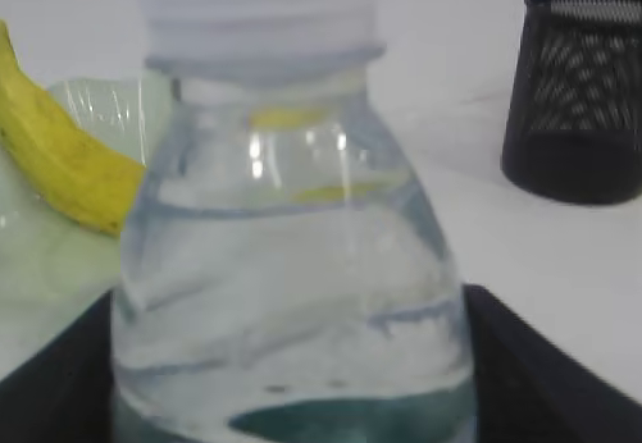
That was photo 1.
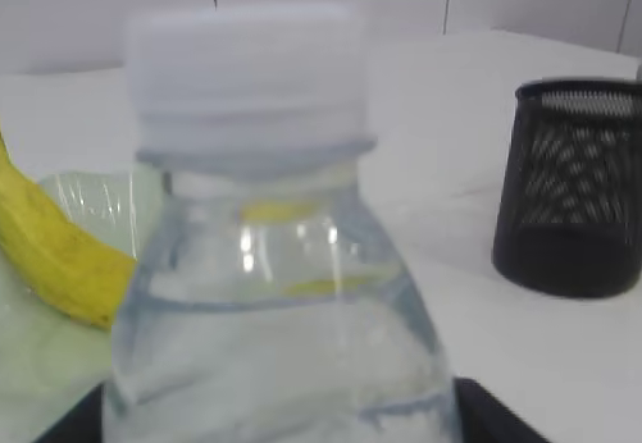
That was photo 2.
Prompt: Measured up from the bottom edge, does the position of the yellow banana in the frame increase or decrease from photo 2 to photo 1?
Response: Increase.

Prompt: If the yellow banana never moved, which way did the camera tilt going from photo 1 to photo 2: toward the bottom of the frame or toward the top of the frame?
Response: Toward the top of the frame.

